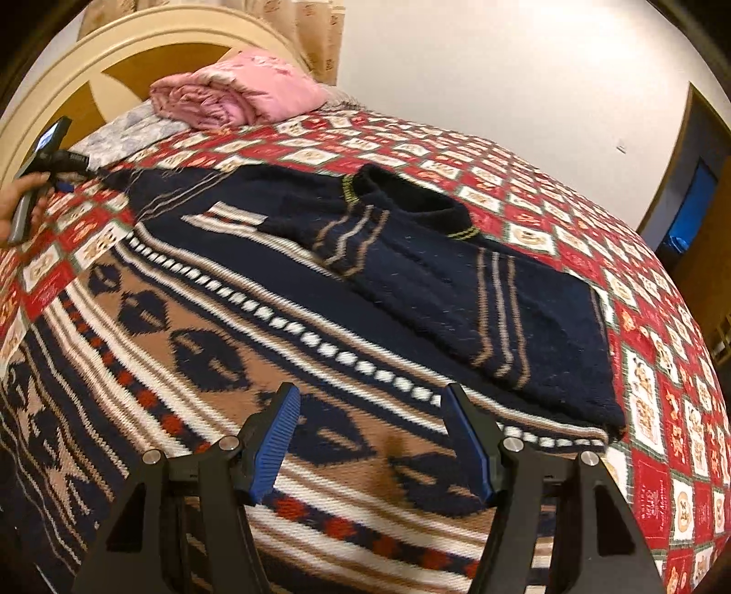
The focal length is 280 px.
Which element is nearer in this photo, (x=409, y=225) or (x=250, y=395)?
(x=250, y=395)

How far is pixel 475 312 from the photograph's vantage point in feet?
0.715

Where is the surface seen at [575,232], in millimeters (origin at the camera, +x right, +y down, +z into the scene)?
(434, -172, 453)

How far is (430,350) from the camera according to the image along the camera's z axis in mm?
193

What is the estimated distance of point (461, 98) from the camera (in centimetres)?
137.5

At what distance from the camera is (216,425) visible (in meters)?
0.126

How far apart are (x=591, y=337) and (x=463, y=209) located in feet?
0.628

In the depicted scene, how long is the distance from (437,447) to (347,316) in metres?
0.107

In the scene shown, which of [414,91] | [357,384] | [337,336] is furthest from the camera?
[414,91]

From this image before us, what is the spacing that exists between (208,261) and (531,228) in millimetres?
461

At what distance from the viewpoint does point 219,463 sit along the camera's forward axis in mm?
63

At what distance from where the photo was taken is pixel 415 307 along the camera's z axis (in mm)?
208

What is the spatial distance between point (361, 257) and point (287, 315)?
3.19 inches

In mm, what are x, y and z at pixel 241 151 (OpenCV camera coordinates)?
(-248, -319, 441)

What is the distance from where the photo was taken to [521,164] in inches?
34.77

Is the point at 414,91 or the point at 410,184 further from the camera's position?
the point at 414,91

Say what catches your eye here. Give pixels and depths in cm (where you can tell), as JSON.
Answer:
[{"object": "doorway", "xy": [695, 197]}, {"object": "folded pink blanket", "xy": [238, 96], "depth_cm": 55.1}, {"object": "navy knitted sweater", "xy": [411, 283], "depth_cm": 22.0}]

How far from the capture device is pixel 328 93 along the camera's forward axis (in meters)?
0.970
